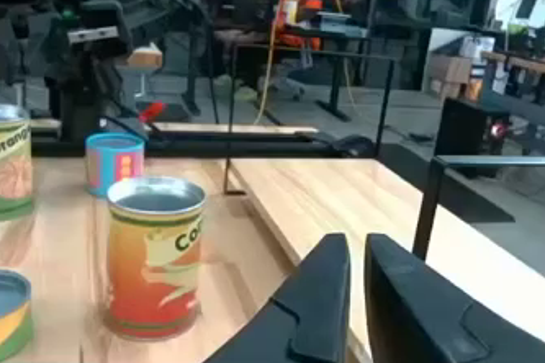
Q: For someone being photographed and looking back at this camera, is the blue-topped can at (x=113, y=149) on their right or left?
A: Right
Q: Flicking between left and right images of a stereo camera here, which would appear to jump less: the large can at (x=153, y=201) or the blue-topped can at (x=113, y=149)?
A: The blue-topped can
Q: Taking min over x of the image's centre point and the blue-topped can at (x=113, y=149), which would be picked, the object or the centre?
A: The object
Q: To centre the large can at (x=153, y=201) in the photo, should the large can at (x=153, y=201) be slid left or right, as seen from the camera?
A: Right
